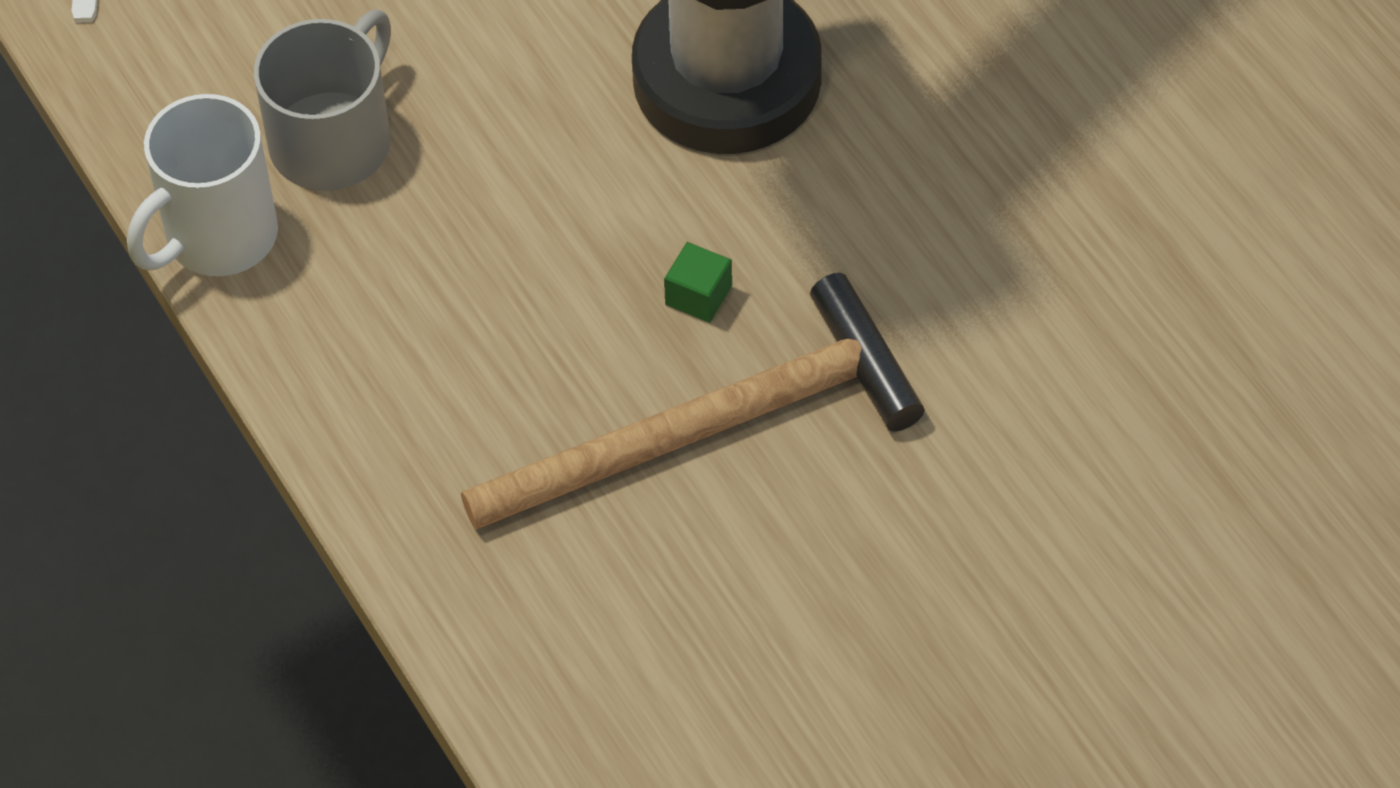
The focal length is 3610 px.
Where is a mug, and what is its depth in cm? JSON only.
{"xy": [325, 100], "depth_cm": 240.5}
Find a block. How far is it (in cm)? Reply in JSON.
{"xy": [698, 282], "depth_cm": 228.6}
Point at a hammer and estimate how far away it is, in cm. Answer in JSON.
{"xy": [719, 410], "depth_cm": 224.4}
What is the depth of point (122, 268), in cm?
338.3
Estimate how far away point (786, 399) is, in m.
2.258
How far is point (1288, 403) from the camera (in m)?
2.268
